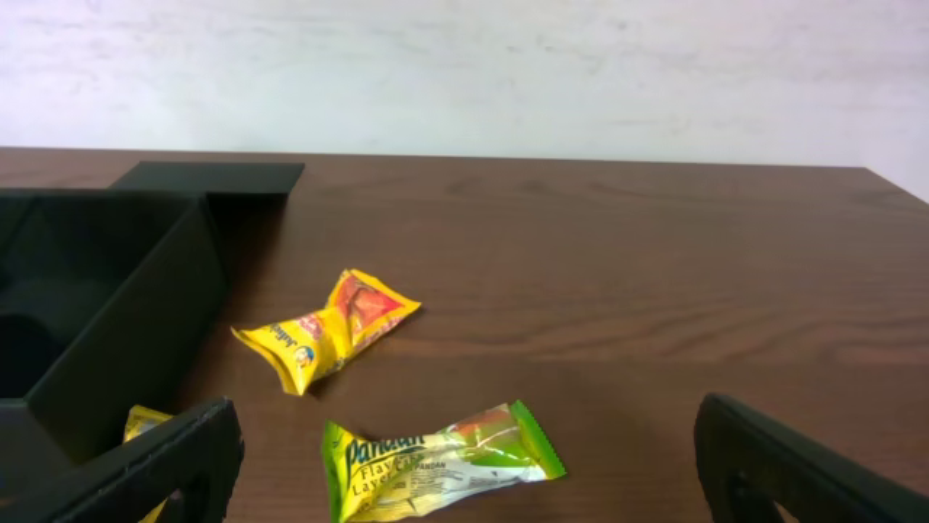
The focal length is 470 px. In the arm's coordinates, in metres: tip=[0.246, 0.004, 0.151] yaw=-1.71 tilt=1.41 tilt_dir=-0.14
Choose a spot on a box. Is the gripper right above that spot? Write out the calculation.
Box: pixel (118, 307)
Going straight down, the gripper lands: below the picture
Offset right in the picture ~ -0.182 m
Offset up in the picture ~ 0.131 m
Picture right, in the arm's axes = (cos(yaw), sin(yaw)) = (cos(-1.71), sin(-1.71)) = (-0.139, -0.990)
Picture up, in the arm's axes = (-sin(yaw), cos(yaw)) = (0.990, -0.139)
Move = offset right * picture right + offset up * picture up = -0.182 * (-0.139, -0.990) + 0.131 * (0.990, -0.139) = (0.155, 0.162) m
Target = tip + move = (0.246, 0.004) + (0.155, 0.162) = (0.401, 0.166) m
Distance to move = sqrt(0.155**2 + 0.162**2) = 0.224 m
Lined up (within 0.02 m)? 0.224 >= 0.02, so no
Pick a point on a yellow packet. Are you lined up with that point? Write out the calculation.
Yellow packet: pixel (327, 333)
Going straight down, the gripper lands: below the picture
Offset right in the picture ~ -0.085 m
Offset up in the picture ~ 0.165 m
Picture right, in the arm's axes = (cos(yaw), sin(yaw)) = (cos(-1.71), sin(-1.71)) = (-0.139, -0.990)
Picture up, in the arm's axes = (-sin(yaw), cos(yaw)) = (0.990, -0.139)
Move = offset right * picture right + offset up * picture up = -0.085 * (-0.139, -0.990) + 0.165 * (0.990, -0.139) = (0.175, 0.061) m
Target = tip + move = (0.246, 0.004) + (0.175, 0.061) = (0.421, 0.065) m
Distance to move = sqrt(0.175**2 + 0.061**2) = 0.185 m
Lined up (within 0.02 m)? 0.185 >= 0.02, so no
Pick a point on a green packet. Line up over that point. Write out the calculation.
Green packet: pixel (437, 458)
Going straight down, the gripper lands: below the picture
Offset right in the picture ~ -0.011 m
Offset up in the picture ~ 0.087 m
Picture right, in the arm's axes = (cos(yaw), sin(yaw)) = (cos(-1.71), sin(-1.71)) = (-0.139, -0.990)
Picture up, in the arm's axes = (-sin(yaw), cos(yaw)) = (0.990, -0.139)
Move = offset right * picture right + offset up * picture up = -0.011 * (-0.139, -0.990) + 0.087 * (0.990, -0.139) = (0.088, -0.001) m
Target = tip + move = (0.246, 0.004) + (0.088, -0.001) = (0.334, 0.003) m
Distance to move = sqrt(0.088**2 + (-0.001)**2) = 0.088 m
Lined up already (within 0.02 m)? 0.088 >= 0.02, so no
